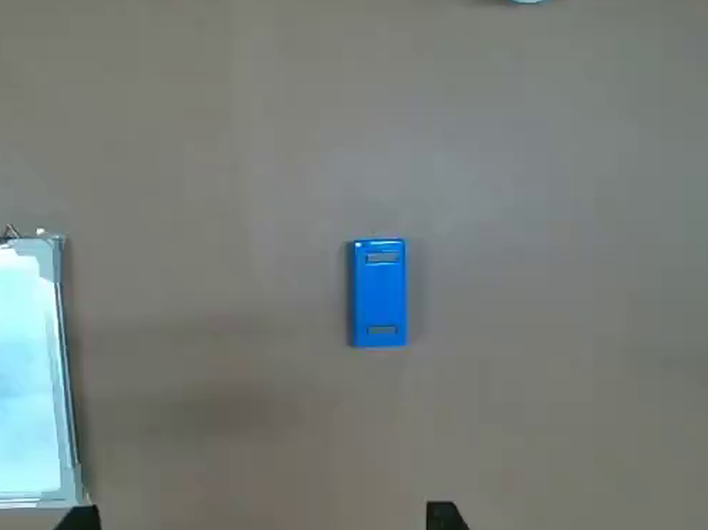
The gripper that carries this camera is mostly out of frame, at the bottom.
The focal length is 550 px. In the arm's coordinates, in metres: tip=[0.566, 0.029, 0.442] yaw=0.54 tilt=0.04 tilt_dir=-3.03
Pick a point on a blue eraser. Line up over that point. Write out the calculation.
Blue eraser: pixel (374, 257)
Spot straight below the gripper: (307, 324)
Error right in the picture ~ 0.068 m
Error up in the picture ~ 0.070 m
Picture right, in the arm's axes = (cos(yaw), sin(yaw)) = (cos(0.54), sin(0.54)) = (0.858, 0.514)
Picture up, in the arm's axes = (-sin(yaw), cos(yaw)) = (-0.514, 0.858)
Move = error right * picture right + error up * picture up = 0.068 * (0.858, 0.514) + 0.070 * (-0.514, 0.858) = (0.022, 0.095) m
New position = tip + move = (0.566, 0.029) + (0.022, 0.095) = (0.588, 0.124) m
Distance to move = sqrt(0.022**2 + 0.095**2) = 0.098 m
Lined up to begin with (within 0.02 m)? 0.098 >= 0.02, so no
